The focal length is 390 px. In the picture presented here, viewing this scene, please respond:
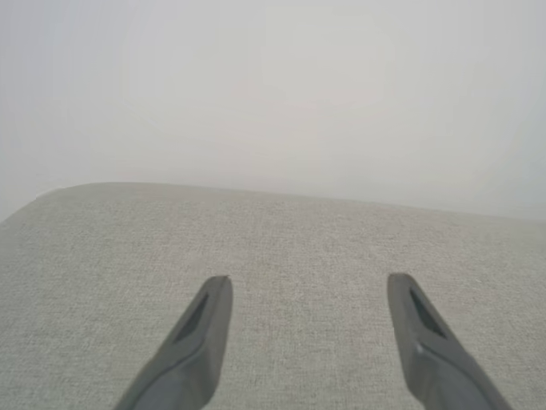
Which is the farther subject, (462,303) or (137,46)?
(137,46)

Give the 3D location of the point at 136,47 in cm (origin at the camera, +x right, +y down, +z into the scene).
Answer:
(-20.2, -23.3, 60.0)

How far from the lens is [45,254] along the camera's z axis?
0.355 metres

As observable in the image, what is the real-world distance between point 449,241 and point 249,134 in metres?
0.380

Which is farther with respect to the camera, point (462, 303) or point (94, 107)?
point (94, 107)

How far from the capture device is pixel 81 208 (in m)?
0.433

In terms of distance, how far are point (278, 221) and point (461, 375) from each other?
344mm

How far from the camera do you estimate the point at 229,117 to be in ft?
2.102

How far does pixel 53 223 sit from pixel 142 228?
9.4 centimetres

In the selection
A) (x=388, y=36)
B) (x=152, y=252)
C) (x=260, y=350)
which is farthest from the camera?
(x=388, y=36)

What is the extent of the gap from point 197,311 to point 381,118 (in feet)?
1.942

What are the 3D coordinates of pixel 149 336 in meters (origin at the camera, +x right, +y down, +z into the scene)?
(-0.082, 0.087, 0.265)

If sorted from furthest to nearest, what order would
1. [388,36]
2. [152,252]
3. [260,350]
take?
[388,36] > [152,252] > [260,350]

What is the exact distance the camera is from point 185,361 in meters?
0.075

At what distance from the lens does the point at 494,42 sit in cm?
54.9

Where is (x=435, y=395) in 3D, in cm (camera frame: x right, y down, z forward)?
(3.0, 3.5, 6.8)

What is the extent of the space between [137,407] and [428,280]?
11.87 inches

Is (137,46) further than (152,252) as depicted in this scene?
Yes

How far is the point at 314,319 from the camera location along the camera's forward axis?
280 millimetres

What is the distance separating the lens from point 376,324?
275mm

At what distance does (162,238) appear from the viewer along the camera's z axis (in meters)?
0.372

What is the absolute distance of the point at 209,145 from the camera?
666 mm

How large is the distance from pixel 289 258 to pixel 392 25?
39.9cm
